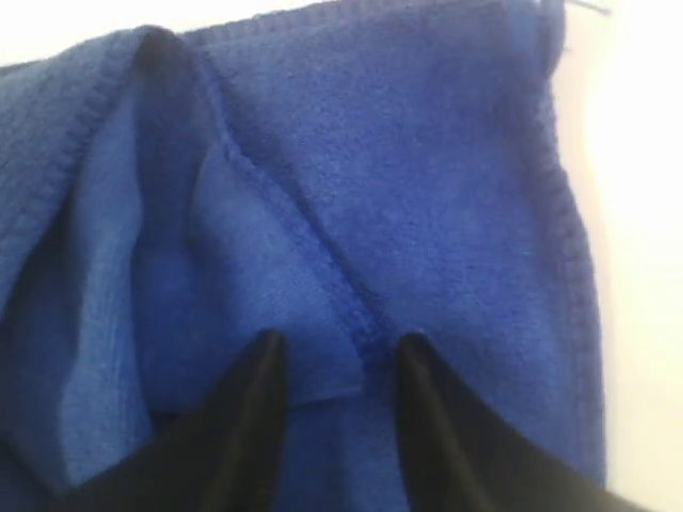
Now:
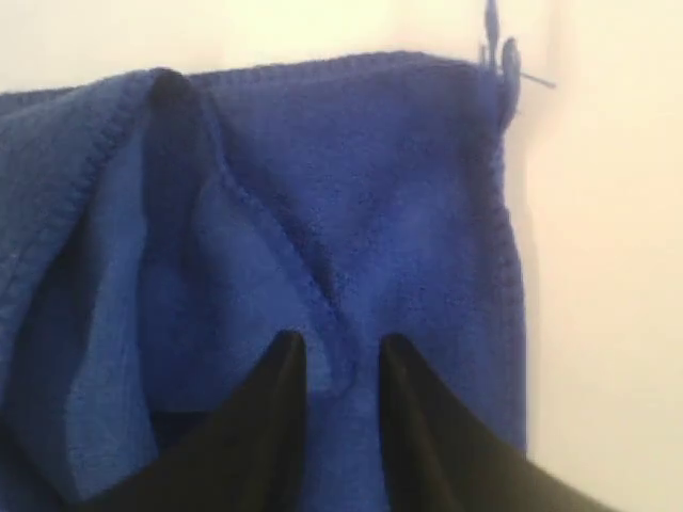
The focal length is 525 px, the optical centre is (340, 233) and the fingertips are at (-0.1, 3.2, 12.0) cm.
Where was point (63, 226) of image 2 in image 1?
[43, 211]
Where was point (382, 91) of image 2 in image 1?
[401, 35]
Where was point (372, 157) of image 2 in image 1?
[396, 114]
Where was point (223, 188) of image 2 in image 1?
[227, 160]
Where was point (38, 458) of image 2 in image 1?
[37, 470]
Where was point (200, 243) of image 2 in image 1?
[203, 225]
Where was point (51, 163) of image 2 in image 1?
[26, 140]
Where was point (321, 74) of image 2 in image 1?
[329, 19]
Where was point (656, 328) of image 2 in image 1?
out of view
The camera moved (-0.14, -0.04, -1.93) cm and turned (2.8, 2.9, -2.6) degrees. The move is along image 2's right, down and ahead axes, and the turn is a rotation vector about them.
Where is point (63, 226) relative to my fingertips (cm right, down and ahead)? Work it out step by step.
Match in image 1: (43, 211)
Lens distortion: small
With the camera's turn undone = (43, 211) rotated by (-2.8, -2.9, 2.6) degrees = (8, 222)
Disparity in x = 8 - 63 = -55 px
Pixels from centre = 8 - 340 = -332 px
Depth = (focal length * move right - pixels from centre * move ahead) / disparity = (525 * (-0.14) - (-332) * (-1.93)) / (-55) = (-73.5 - 640.76) / (-55) = -714.26 / (-55) = 13.0 cm
Right of the camera = (x - centre x) * depth / focal length = (63 - 340) * 13.0 / 525 = -6.9 cm
Down from the camera = (y - centre y) * depth / focal length = (226 - 233) * 13.0 / 525 = -0.2 cm
From the fingertips = (right, down, depth) - fingertips = (-6.9, -0.2, 13.0) - (-0.1, 3.2, 12.0) = (-6.8, -3.4, 1.0) cm
Would the fingertips close on that exact spot? no
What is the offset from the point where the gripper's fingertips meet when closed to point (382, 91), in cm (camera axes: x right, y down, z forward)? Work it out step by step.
Match in image 1: (401, 35)
Lens distortion: small
With the camera's turn undone = (401, 35) rotated by (-2.8, -2.9, 2.6) degrees = (382, 67)
Disparity in y = 67 - 91 = -24 px
Pixels from centre = 67 - 233 = -166 px
Depth = (focal length * move down - pixels from centre * move ahead) / disparity = (525 * (-0.04) - (-166) * (-1.93)) / (-24) = (-21 - 320.38) / (-24) = -341.38 / (-24) = 14.2 cm
Right of the camera = (x - centre x) * depth / focal length = (382 - 340) * 14.2 / 525 = 1.1 cm
Down from the camera = (y - centre y) * depth / focal length = (91 - 233) * 14.2 / 525 = -3.8 cm
From the fingertips = (right, down, depth) - fingertips = (1.1, -3.8, 14.2) - (-0.1, 3.2, 12.0) = (1.2, -7.0, 2.2) cm
Would the fingertips close on that exact spot? no
